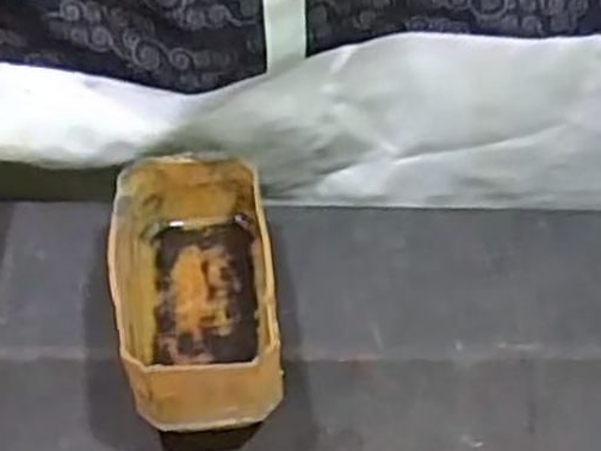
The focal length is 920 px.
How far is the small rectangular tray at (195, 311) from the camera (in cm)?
45.1
